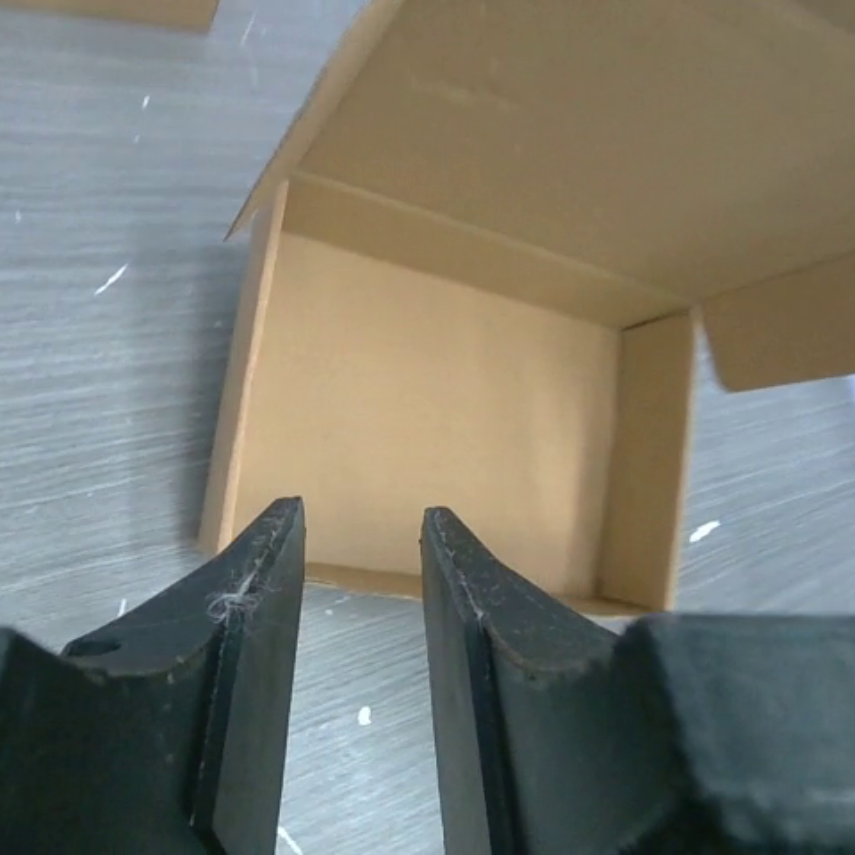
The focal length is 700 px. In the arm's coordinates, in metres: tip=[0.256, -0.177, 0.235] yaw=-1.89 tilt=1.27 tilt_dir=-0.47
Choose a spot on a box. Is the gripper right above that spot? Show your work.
Box: pixel (513, 195)
Spot straight below the gripper: (158, 606)
Offset right in the image ~ 0.111 m
Offset up in the image ~ 0.174 m
Image right, in the arm's axes = (cos(yaw), sin(yaw)) = (cos(-1.89), sin(-1.89)) = (-0.314, -0.949)
Image up, in the arm's axes = (-sin(yaw), cos(yaw)) = (0.949, -0.314)
Move = offset right * image right + offset up * image up = 0.111 * (-0.314, -0.949) + 0.174 * (0.949, -0.314) = (0.130, -0.160) m
New position = tip + move = (0.256, -0.177) + (0.130, -0.160) = (0.386, -0.337) m
Distance to move = sqrt(0.130**2 + (-0.160)**2) = 0.206 m
Lined up (within 0.02 m)? 0.206 >= 0.02, so no
